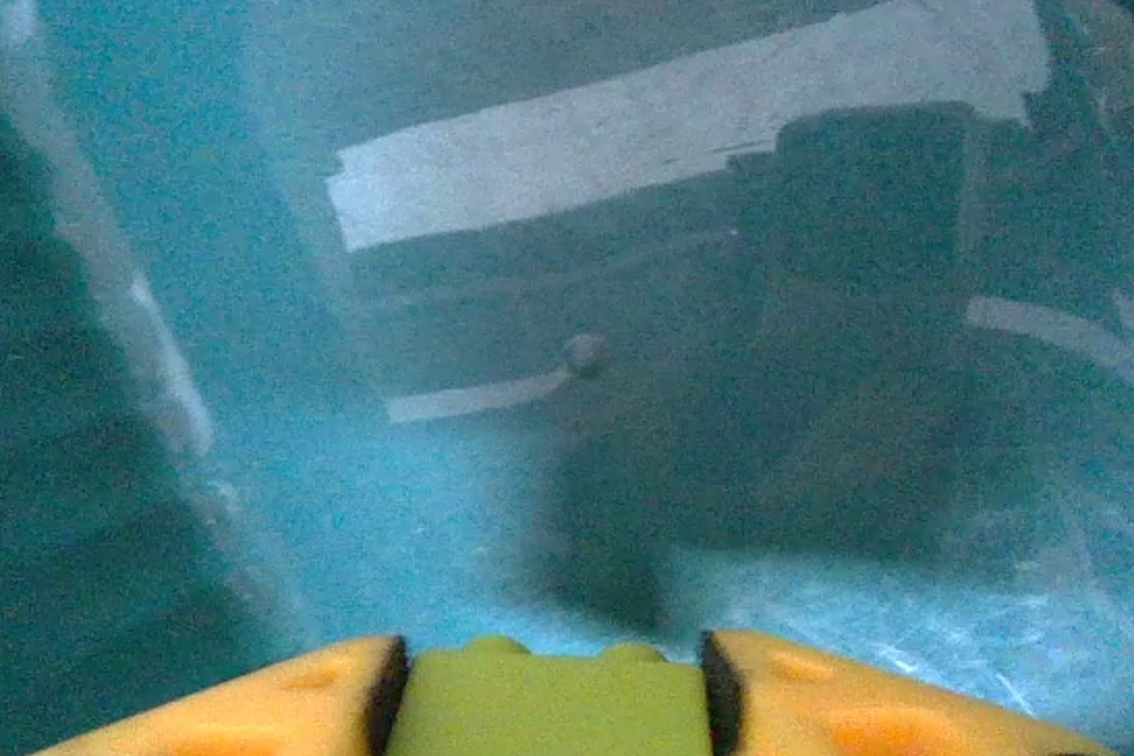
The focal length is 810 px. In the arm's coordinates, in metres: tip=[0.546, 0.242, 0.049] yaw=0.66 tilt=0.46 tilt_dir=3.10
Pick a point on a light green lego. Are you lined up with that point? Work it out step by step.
Light green lego: pixel (544, 746)
Going straight down, the gripper lands at: (555, 670)
Offset right in the image ≈ 0.005 m
Offset up in the image ≈ 0.001 m
Image right, in the arm's axes = (cos(yaw), sin(yaw)) = (cos(0.66), sin(0.66)) = (0.790, 0.613)
Image up, in the arm's axes = (-sin(yaw), cos(yaw)) = (-0.613, 0.790)
Move = offset right * image right + offset up * image up = 0.005 * (0.790, 0.613) + 0.001 * (-0.613, 0.790) = (0.003, 0.004) m
Target = tip + move = (0.546, 0.242) + (0.003, 0.004) = (0.549, 0.246) m
Distance to move = sqrt(0.003^2 + 0.004^2) = 0.005 m
Lined up (within 0.02 m)? 0.005 < 0.02, so yes
